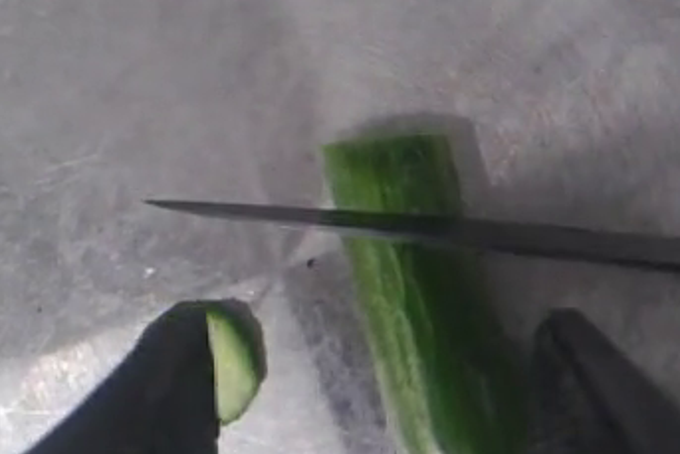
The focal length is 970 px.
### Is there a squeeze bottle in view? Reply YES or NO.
NO

### Find the blade. Give the pixel, then the depth in centimeters. If it isn't there, say null.
(564, 246), 19 cm

